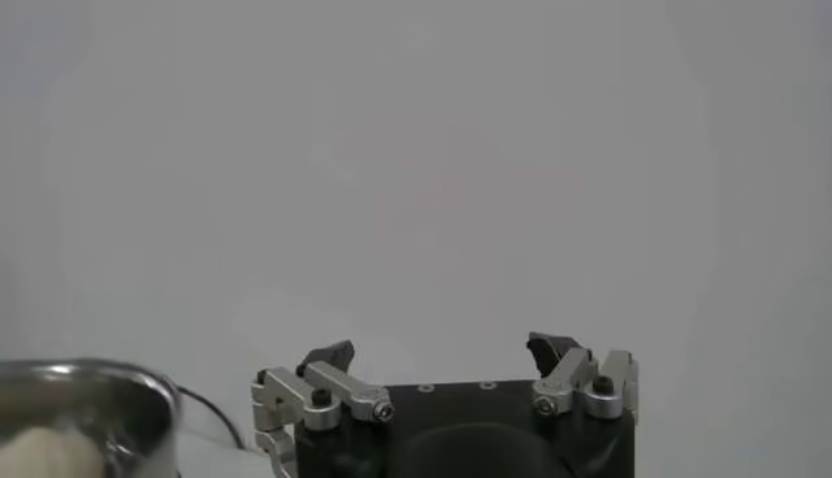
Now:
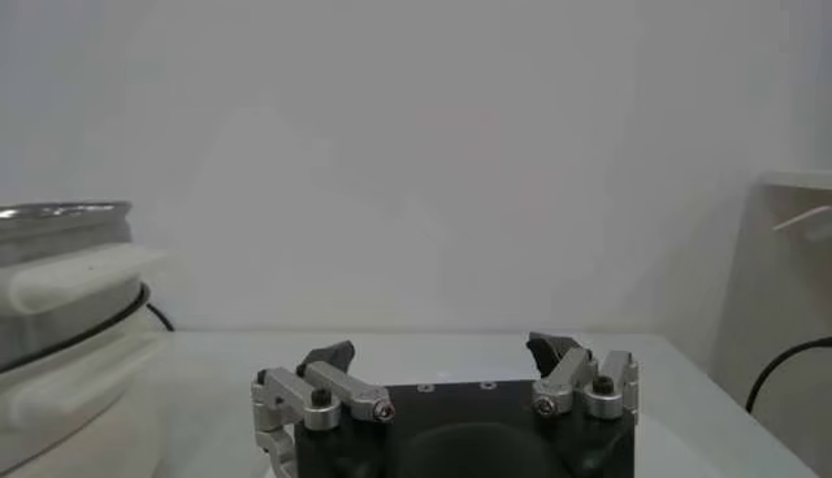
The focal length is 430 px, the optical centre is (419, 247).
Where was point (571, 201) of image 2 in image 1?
[747, 407]
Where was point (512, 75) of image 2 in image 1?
[675, 234]
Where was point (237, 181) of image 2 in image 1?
[325, 310]
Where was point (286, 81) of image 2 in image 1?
[390, 211]
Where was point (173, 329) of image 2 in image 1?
[242, 449]
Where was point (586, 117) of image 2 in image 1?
[784, 300]
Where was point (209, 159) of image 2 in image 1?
[301, 283]
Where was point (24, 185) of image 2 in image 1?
[135, 280]
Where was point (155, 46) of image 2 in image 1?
[264, 163]
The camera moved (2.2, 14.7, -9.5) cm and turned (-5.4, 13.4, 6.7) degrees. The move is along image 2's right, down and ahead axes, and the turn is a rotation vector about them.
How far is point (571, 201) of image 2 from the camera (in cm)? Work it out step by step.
Match in image 1: (747, 407)
Lens distortion: small
Without the rotation = (747, 407) rotated by (5.4, -13.4, -6.7) degrees = (616, 317)
Disparity in y = 317 - 201 = 116 px
Pixels from centre = 317 - 247 = 70 px
Depth = (focal length * move down - pixels from centre * move ahead) / disparity = (430 * 14.7 - 70 * (-9.5)) / 116 = (6321 - (-665)) / 116 = 6986 / 116 = 60.2 cm
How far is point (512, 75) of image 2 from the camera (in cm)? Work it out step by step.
Match in image 1: (675, 234)
Lens distortion: small
Without the rotation = (675, 234) rotated by (5.4, -13.4, -6.7) degrees = (550, 175)
Disparity in y = 175 - 75 = 100 px
Pixels from centre = 175 - 247 = -72 px
Depth = (focal length * move down - pixels from centre * move ahead) / disparity = (430 * 14.7 - (-72) * (-9.5)) / 100 = (6321 - 684) / 100 = 5637 / 100 = 56.4 cm
